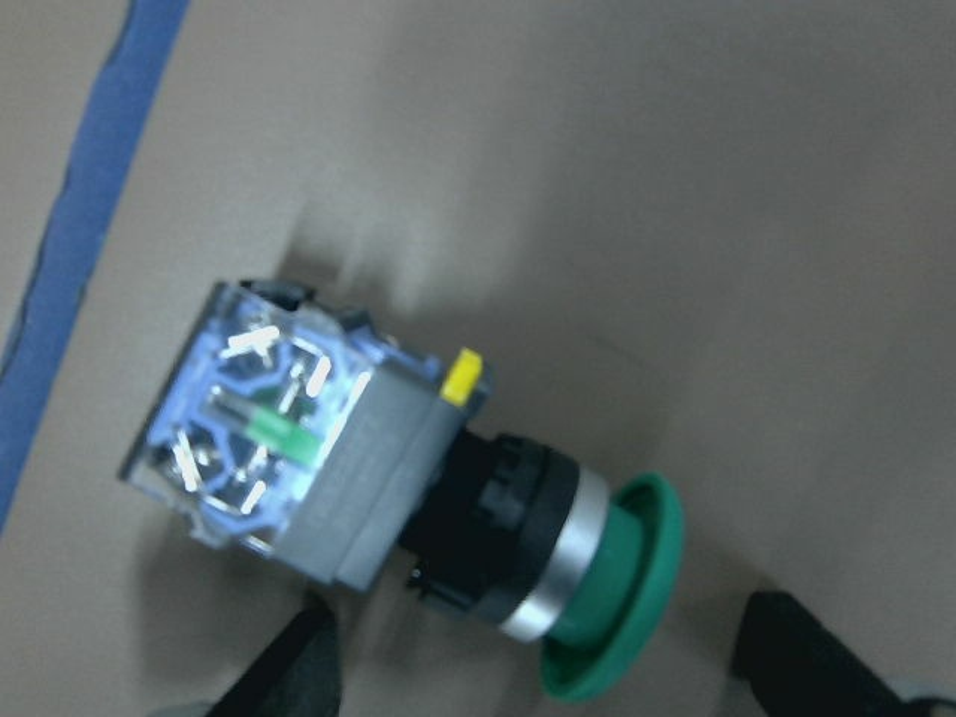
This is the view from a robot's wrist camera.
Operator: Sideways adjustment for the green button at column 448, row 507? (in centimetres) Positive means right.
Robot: -1.7
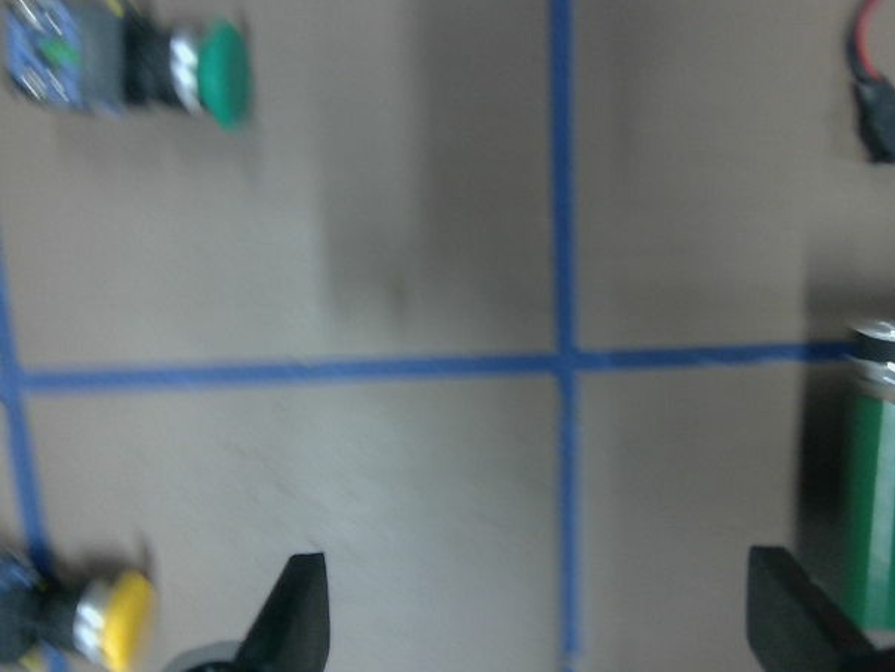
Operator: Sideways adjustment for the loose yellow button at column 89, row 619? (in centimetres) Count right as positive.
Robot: -17.3
